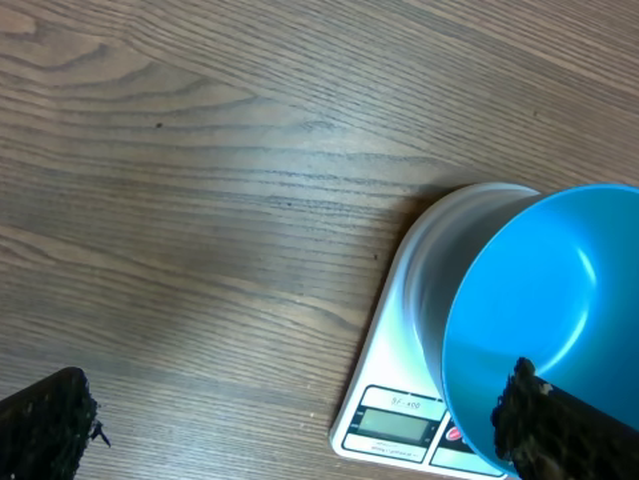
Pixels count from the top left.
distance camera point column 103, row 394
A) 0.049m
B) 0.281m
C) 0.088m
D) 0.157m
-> B)
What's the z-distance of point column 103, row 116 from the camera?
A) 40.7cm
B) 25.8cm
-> B)
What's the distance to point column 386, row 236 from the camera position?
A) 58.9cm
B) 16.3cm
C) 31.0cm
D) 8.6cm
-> C)
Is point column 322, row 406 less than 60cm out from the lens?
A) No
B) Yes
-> B)
